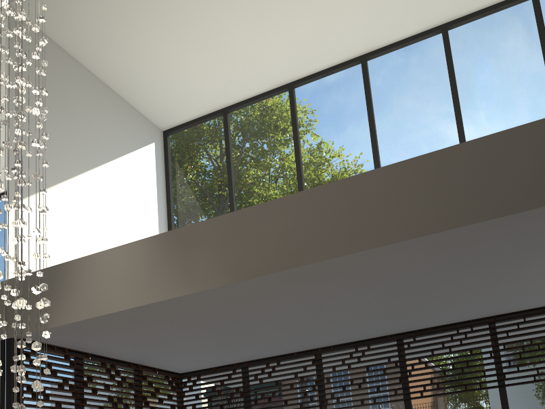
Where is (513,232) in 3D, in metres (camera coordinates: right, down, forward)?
(1.42, 0.16, 3.47)

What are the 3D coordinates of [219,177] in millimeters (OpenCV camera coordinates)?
(-631, -300, 7291)

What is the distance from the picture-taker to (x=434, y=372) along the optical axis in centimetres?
521

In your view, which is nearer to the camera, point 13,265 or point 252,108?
point 13,265

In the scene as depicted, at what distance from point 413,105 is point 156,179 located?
309 cm

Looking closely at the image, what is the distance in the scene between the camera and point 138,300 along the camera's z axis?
164 inches

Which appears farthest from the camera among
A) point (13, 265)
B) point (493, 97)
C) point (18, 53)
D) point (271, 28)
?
point (271, 28)

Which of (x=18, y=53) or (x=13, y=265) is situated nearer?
(x=18, y=53)

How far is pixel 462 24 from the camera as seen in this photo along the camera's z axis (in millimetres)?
6586

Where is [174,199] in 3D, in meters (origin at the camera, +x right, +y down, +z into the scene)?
(-1.20, -0.04, 7.48)

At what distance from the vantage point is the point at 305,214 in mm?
3824

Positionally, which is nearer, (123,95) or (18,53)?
(18,53)

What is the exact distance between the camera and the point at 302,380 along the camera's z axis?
18.9ft

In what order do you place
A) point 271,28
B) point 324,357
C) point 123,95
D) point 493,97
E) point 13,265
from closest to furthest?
point 13,265, point 324,357, point 493,97, point 271,28, point 123,95

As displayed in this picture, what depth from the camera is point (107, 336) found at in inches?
189

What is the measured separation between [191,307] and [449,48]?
13.1 feet

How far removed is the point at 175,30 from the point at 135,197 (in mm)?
1748

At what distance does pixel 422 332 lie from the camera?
17.9 feet

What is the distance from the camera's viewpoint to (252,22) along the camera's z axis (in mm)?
6448

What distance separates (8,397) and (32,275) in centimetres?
98

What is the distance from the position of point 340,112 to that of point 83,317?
148 inches

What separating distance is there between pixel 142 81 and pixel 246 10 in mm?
1501

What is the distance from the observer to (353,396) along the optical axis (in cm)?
546
